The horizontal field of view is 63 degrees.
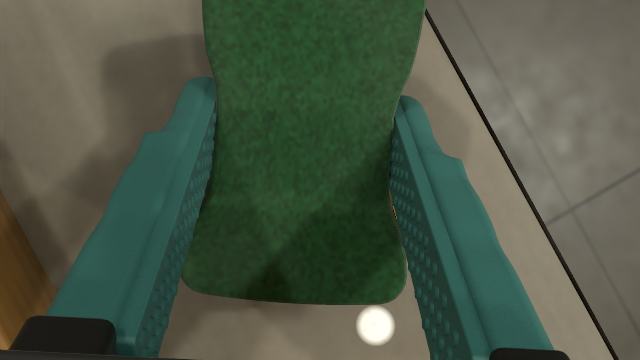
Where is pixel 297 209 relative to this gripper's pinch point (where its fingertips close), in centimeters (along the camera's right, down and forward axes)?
(-0.1, 3.0, -2.1)

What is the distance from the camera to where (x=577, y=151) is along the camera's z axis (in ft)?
3.322

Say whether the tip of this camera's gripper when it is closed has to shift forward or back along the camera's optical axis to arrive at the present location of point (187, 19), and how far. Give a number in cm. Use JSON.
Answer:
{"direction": "forward", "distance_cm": 3.5}

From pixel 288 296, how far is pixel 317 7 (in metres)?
0.081

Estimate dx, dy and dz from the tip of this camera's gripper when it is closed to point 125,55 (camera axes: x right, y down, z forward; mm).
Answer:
(-68, -25, 32)

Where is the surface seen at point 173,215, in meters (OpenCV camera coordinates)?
(-0.028, 0.007, 0.102)

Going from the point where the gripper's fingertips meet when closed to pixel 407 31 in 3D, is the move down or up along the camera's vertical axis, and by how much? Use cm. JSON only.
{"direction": "up", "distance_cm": 2.0}

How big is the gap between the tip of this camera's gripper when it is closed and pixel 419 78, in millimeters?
64

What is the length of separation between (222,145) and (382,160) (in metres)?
0.044

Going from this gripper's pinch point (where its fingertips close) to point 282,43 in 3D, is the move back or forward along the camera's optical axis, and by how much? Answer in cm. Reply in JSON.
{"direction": "back", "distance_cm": 2.1}

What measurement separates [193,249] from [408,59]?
0.261 ft

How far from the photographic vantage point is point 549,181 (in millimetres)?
1005

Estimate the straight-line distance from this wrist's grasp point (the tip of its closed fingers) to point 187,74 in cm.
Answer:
6.0

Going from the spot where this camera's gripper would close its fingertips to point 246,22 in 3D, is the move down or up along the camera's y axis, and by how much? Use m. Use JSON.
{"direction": "up", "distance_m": 0.022}

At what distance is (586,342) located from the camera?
8.22 inches

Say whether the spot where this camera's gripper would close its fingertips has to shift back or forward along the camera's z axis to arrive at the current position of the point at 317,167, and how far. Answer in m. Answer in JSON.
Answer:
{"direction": "back", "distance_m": 0.021}

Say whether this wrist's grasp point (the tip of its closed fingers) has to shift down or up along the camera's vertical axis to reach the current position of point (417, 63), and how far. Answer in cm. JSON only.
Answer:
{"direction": "up", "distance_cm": 2.4}

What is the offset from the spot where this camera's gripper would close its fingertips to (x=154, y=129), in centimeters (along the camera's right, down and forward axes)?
(-5.7, 0.3, 3.2)

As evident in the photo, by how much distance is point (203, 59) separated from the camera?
202mm

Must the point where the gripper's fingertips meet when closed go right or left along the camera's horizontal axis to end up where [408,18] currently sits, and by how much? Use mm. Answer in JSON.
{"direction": "right", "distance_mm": 30}
